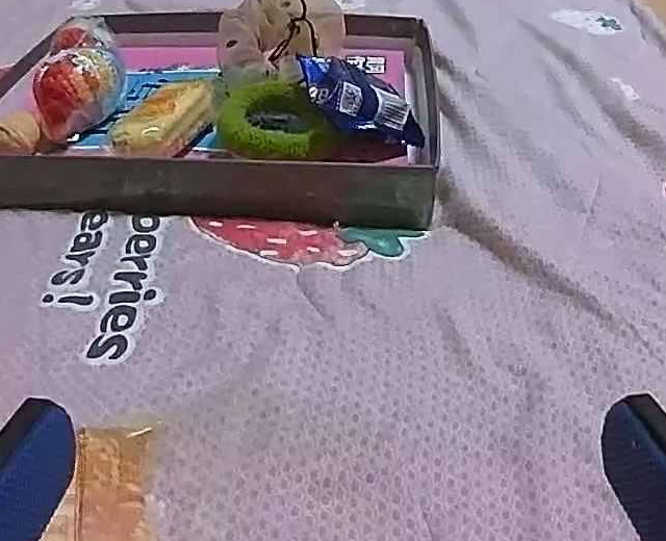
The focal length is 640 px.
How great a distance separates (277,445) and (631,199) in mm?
245

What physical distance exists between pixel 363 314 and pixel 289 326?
0.103 feet

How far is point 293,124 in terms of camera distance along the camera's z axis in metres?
0.371

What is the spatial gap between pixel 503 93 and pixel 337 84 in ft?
0.495

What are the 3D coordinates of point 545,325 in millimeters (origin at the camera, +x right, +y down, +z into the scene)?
(89, 24, 257)

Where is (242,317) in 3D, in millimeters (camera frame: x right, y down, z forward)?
(-37, 20, 264)

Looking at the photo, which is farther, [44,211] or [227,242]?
[44,211]

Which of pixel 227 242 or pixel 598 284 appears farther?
pixel 227 242

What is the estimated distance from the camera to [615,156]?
37.2 cm

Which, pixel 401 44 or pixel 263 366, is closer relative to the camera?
pixel 263 366

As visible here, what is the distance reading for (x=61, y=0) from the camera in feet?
1.961

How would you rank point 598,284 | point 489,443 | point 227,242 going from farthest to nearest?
point 227,242, point 598,284, point 489,443

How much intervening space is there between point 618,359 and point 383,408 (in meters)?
0.099

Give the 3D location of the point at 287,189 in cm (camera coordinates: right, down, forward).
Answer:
(-2.3, -4.1, 32.3)

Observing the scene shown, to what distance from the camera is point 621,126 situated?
0.402 m

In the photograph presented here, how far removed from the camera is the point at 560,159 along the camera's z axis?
36.7 cm

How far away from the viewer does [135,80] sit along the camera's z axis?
0.461 meters

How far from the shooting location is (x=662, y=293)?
27.0 centimetres

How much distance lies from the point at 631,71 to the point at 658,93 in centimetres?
4.2

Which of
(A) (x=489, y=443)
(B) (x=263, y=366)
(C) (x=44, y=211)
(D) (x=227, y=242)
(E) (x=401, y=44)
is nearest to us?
(A) (x=489, y=443)

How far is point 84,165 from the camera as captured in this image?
323mm

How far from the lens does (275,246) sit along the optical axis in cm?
31.2

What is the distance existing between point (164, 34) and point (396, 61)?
0.648 feet
